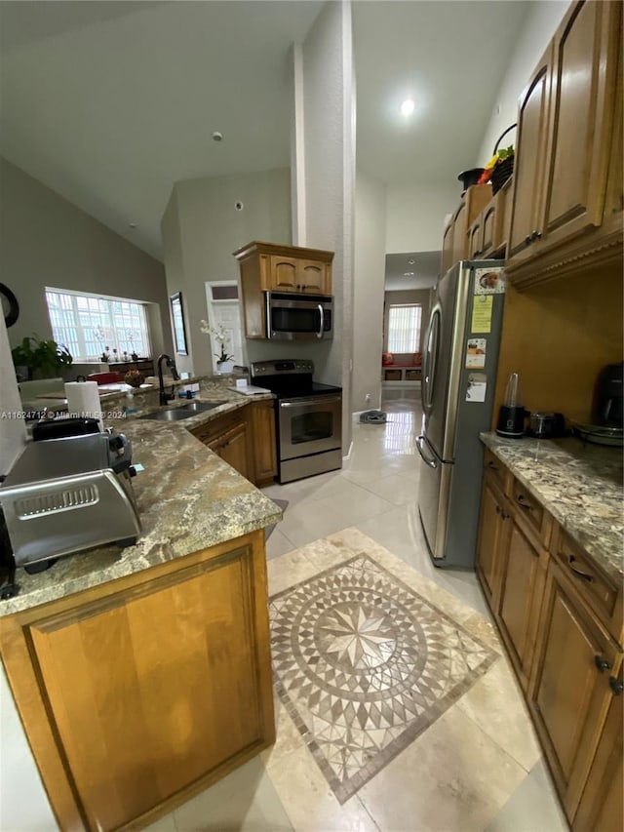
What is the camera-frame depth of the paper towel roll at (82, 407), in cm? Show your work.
Edge pixels: (92, 381), (100, 431)
Actual size parallel to the image plane ≈ 25.2 cm
Size in pixels = sqrt((100 - 92)^2 + (431 - 381)^2) = 51 px
Focal length ≈ 330 px
Distance = focal length * actual size / size in pixels = 330 * 25.2 / 51 = 163.1 cm
